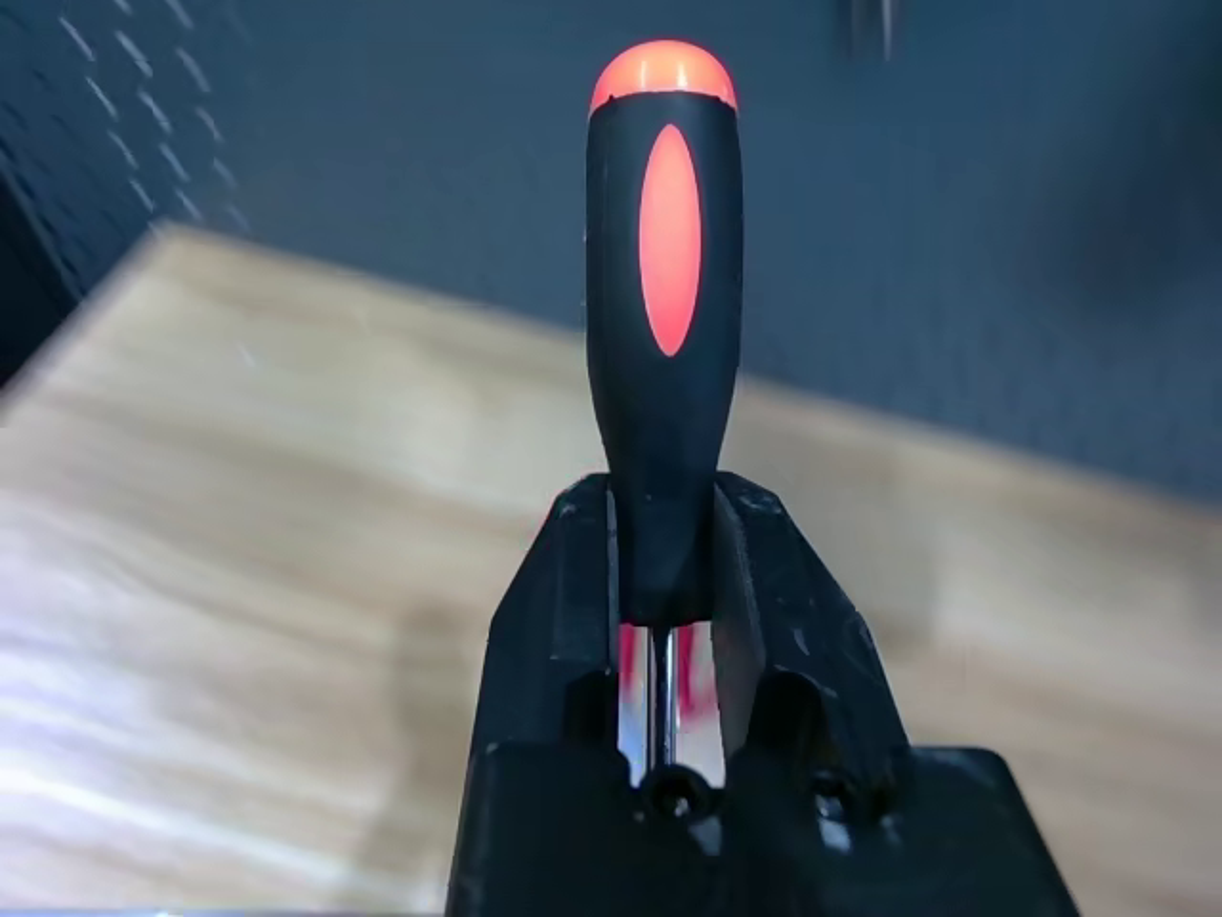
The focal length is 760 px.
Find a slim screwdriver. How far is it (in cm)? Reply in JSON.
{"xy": [661, 287], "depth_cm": 11.0}
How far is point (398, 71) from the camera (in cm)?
26.5
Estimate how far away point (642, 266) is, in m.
0.110
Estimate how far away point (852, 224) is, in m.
0.277
